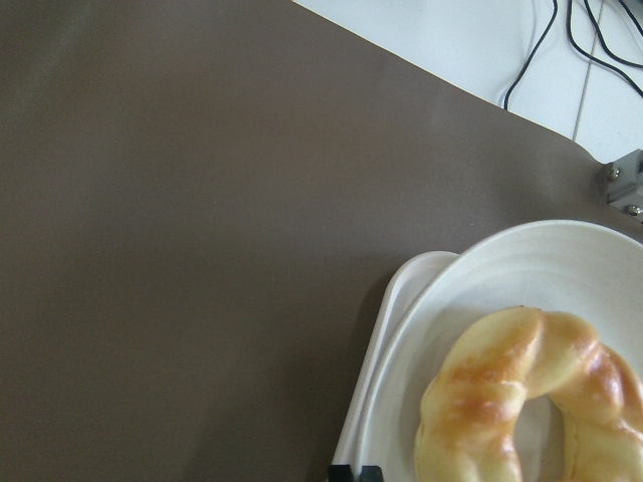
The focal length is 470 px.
The camera is separated from point (295, 179) by 10.2 inches.
The Euclidean distance from point (295, 179) to point (203, 291) measures 3.2 inches.
The camera is separated from point (114, 95) by 9.6 inches.
From the viewpoint of this photo, point (288, 85) is 10.6 inches away.
From the look of it, point (354, 277) is 9.9 inches from the camera.
The photo places point (342, 260) at a depth of 10.0 inches.
